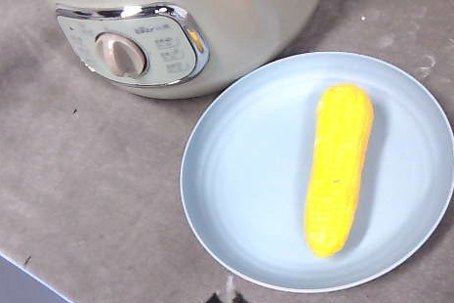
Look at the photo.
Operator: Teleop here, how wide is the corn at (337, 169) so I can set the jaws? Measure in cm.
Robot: I'd put it at 3.4 centimeters.
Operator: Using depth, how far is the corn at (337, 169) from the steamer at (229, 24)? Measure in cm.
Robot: Just about 13.4 centimeters.
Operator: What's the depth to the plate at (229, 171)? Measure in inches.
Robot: The depth is 14.3 inches.
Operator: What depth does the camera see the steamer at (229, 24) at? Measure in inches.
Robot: 12.9 inches.
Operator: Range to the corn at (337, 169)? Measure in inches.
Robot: That's 11.8 inches.
